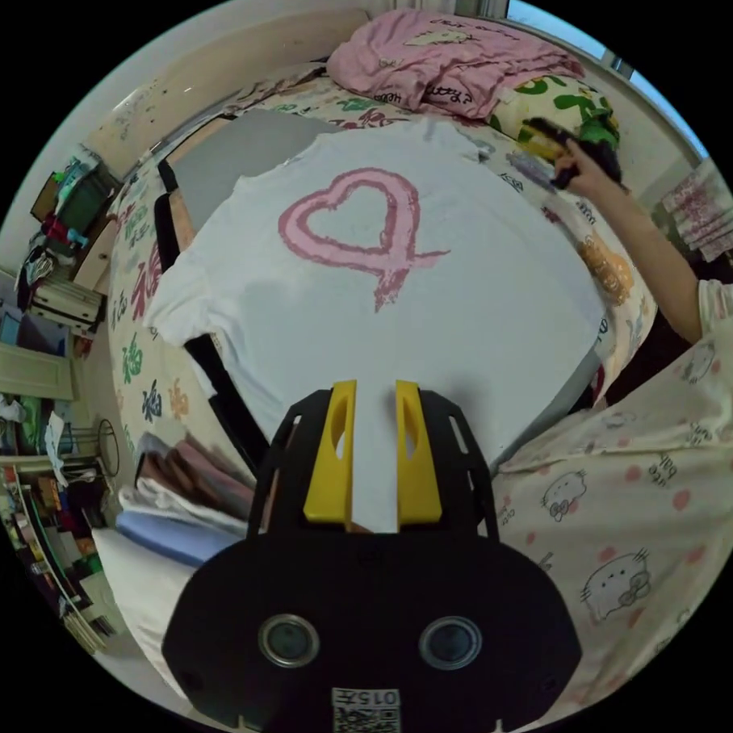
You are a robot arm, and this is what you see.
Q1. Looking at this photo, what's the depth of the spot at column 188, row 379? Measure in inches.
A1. approximately 15.7 inches

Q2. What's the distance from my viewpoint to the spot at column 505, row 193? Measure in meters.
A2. approximately 0.407 meters

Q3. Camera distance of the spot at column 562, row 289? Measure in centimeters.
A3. approximately 34.3 centimeters

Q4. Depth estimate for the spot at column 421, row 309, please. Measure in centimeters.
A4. approximately 36.8 centimeters

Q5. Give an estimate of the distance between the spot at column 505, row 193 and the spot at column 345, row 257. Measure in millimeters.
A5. approximately 452 millimeters

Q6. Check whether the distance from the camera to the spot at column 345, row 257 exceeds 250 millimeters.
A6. yes

